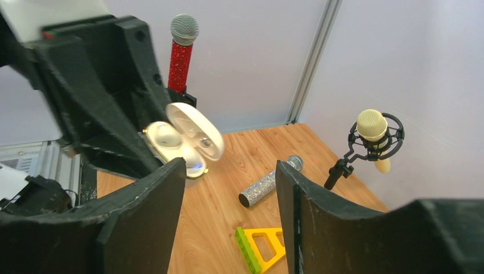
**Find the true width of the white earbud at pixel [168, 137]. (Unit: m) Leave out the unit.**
0.018

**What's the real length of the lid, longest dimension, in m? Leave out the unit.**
0.051

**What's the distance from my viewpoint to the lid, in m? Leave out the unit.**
0.172

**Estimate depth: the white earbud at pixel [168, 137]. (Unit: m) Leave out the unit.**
0.165

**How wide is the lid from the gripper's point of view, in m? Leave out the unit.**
0.021

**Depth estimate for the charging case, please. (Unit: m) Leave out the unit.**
0.171

